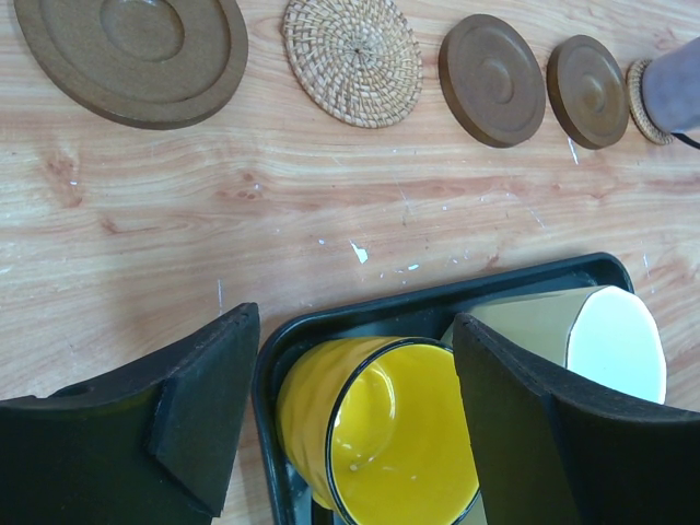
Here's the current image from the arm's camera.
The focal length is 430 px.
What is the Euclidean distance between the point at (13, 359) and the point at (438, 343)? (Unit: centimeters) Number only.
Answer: 19.2
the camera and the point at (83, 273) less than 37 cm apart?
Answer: Yes
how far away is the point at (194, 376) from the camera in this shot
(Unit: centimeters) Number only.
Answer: 9.2
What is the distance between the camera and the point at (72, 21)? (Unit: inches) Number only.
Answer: 8.2
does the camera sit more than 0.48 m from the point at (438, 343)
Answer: No
